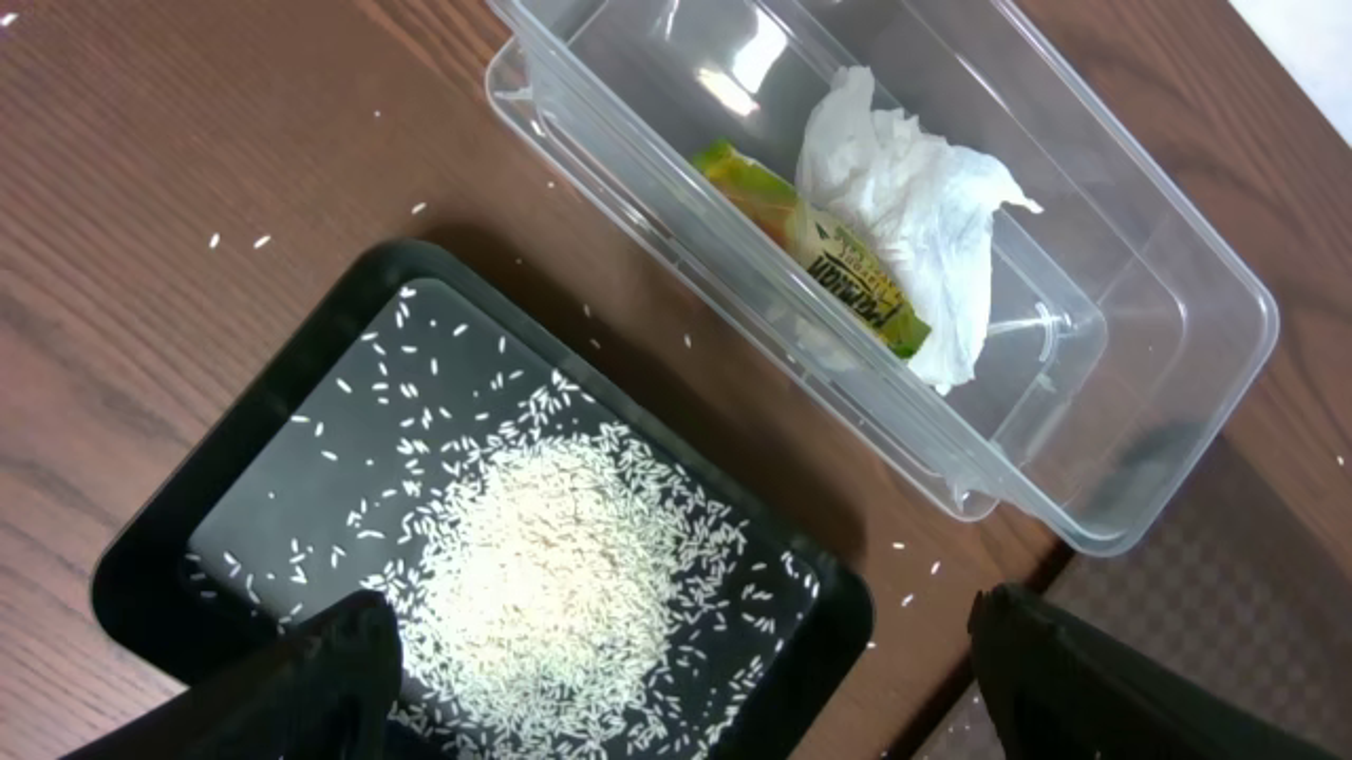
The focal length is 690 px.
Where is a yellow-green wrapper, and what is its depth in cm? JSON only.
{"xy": [810, 233], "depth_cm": 30.3}
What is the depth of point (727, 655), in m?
0.333
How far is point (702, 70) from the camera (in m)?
0.334
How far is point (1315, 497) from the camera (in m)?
0.413
